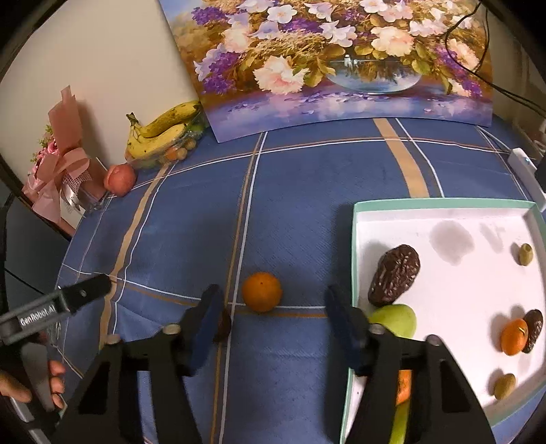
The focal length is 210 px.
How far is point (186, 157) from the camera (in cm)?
38.9
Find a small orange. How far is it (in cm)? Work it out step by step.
Location: (260, 290)
Edge pixels: (256, 272), (267, 311)
Size in the image = √((267 - 256)² + (311 - 272)²) = 41 px
Physical size ≈ 3.5 cm
Depth = focal length × physical size / size in the image = 210 × 3.5 / 41 = 17.9 cm
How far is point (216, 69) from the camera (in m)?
0.265
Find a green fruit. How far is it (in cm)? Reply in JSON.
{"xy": [399, 318], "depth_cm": 11.8}
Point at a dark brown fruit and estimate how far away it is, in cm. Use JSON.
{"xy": [399, 267], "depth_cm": 14.0}
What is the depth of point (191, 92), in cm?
36.4
